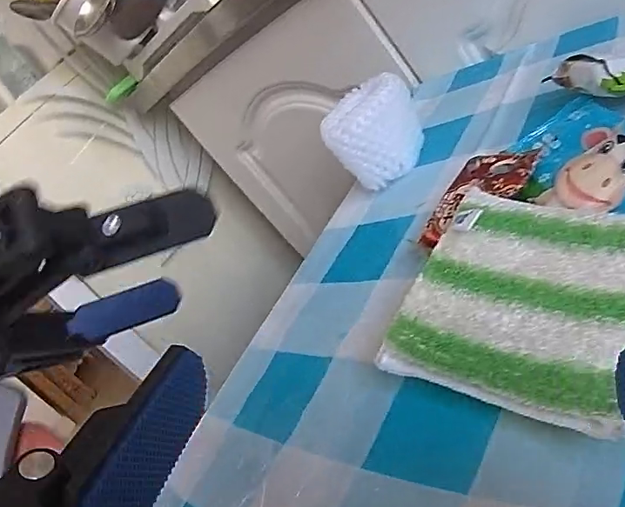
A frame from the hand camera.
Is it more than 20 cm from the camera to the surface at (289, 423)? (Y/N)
Y
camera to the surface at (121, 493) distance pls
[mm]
About 81 mm from the camera.
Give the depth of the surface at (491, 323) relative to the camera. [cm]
It's roughly 19.5 cm from the lens.
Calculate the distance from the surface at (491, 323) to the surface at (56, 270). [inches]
Somewhere around 6.1 in.
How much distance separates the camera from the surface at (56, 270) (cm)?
Around 15.2 cm.
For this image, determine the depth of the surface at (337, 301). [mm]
The surface at (337, 301) sits about 329 mm away.
